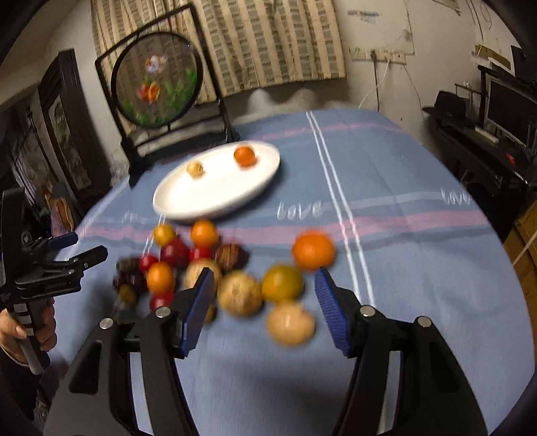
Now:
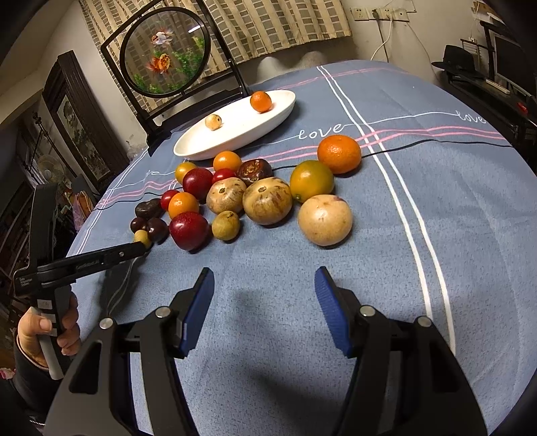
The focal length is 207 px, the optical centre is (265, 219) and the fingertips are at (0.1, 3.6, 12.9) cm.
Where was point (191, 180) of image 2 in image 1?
[169, 255]
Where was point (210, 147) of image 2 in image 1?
[189, 211]
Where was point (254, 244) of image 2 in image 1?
[227, 332]
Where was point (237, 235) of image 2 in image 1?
[212, 319]
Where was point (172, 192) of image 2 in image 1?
[149, 257]
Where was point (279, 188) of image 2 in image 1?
[251, 291]
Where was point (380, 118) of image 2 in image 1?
[361, 198]
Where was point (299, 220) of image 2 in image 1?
[267, 323]
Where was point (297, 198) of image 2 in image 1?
[268, 300]
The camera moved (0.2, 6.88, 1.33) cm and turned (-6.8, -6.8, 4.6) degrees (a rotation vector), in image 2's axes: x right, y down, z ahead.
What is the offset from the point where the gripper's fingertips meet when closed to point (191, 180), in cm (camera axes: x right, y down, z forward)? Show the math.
Same point in image 1: (169, 255)
Lens distortion: too large to triangulate
Depth by eye ≈ 23.6 cm
Right of the camera ≈ -9.0 cm
Down from the camera ≈ -4.7 cm
Offset = (right, down, depth) − fingertips = (-9.0, -4.7, 23.6) − (0.1, 3.6, 12.9) = (-9.1, -8.3, 10.7) cm
Would the fingertips close on that exact spot? no
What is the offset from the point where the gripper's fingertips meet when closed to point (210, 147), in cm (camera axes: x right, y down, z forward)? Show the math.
Same point in image 1: (189, 211)
Lens distortion: too large to triangulate
Depth by eye ≈ 27.4 cm
Right of the camera ≈ -7.9 cm
Down from the camera ≈ -10.1 cm
Offset = (right, down, depth) − fingertips = (-7.9, -10.1, 27.4) − (0.1, 3.6, 12.9) = (-8.0, -13.7, 14.5) cm
Would the fingertips close on that exact spot? no
